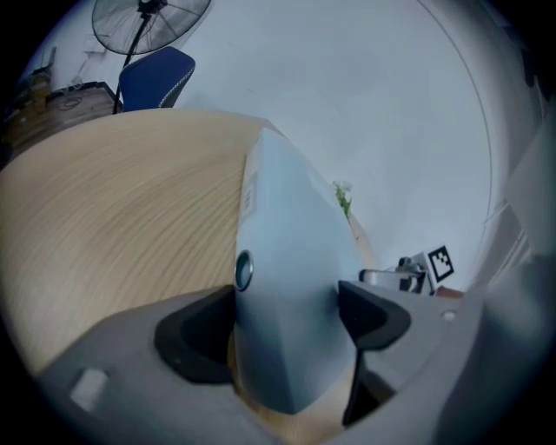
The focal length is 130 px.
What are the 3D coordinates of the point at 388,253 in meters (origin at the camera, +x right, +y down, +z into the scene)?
(0.945, 0.285, 0.961)

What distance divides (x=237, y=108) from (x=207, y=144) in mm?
622

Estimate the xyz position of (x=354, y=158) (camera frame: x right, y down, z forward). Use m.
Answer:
(0.383, -0.336, 0.612)

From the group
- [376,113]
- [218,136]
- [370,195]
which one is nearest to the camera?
[218,136]

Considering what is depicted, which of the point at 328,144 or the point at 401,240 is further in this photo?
the point at 401,240

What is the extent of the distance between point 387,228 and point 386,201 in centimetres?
24.1

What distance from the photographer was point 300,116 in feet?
1.77

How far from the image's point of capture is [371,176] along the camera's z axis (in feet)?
2.12

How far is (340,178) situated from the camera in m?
0.69

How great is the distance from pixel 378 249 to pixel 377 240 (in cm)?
11.3

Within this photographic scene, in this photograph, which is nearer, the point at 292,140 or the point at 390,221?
the point at 292,140

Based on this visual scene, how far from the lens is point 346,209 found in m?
0.47

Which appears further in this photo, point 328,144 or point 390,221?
point 390,221

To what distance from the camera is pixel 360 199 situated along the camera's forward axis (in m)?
0.74

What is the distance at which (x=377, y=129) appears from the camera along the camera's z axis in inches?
19.29

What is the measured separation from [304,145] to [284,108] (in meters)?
0.21

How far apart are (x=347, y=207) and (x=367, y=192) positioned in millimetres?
368

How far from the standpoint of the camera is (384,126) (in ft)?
1.55

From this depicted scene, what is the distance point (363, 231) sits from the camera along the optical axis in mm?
812

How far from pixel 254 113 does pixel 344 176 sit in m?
0.60

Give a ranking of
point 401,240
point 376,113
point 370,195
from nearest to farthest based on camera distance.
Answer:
point 376,113
point 370,195
point 401,240

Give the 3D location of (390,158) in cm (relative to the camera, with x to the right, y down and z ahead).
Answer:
(59.1, -34.3, 55.6)

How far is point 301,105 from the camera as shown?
50.8 centimetres
